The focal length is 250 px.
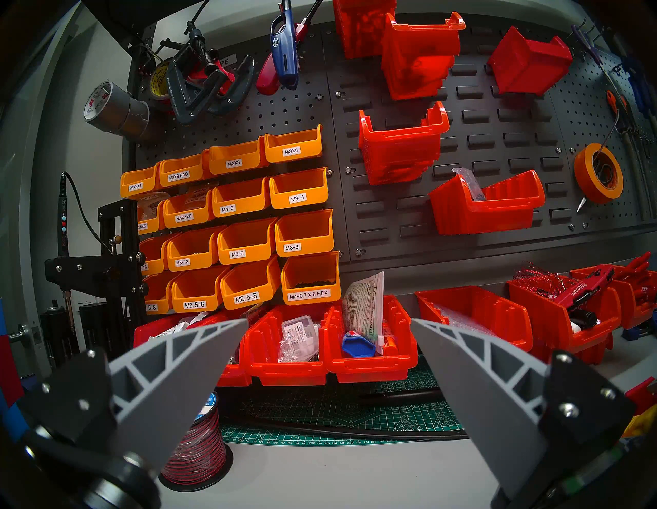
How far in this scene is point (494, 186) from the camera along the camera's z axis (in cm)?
35.1

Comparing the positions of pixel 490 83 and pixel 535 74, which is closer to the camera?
pixel 535 74

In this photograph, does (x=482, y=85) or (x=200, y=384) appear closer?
(x=200, y=384)

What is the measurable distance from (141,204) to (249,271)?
25.8cm

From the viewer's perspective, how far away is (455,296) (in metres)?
0.397

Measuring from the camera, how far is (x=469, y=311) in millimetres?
393

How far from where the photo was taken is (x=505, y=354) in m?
0.068

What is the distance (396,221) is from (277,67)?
31.2cm

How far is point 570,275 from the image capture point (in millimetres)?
378

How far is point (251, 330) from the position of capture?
1.029 ft

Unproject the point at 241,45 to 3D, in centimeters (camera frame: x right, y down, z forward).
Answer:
(-18.9, -46.1, 47.5)

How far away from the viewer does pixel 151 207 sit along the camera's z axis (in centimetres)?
45.4

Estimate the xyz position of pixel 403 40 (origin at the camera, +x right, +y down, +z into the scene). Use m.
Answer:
(0.102, -0.288, 0.289)

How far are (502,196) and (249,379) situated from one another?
0.431 m

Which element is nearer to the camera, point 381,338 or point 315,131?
point 381,338

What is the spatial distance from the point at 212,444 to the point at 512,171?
2.032 ft

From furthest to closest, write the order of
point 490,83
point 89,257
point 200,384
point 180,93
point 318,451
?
point 490,83 → point 180,93 → point 89,257 → point 318,451 → point 200,384

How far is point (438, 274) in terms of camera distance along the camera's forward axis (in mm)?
444

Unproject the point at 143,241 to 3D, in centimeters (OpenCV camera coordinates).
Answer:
(-37.1, -2.8, 46.4)

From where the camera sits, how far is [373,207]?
1.456 feet

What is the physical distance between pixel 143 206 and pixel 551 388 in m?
0.593

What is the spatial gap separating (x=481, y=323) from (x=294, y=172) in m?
0.394

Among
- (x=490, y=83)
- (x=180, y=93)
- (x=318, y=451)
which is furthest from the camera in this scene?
(x=490, y=83)
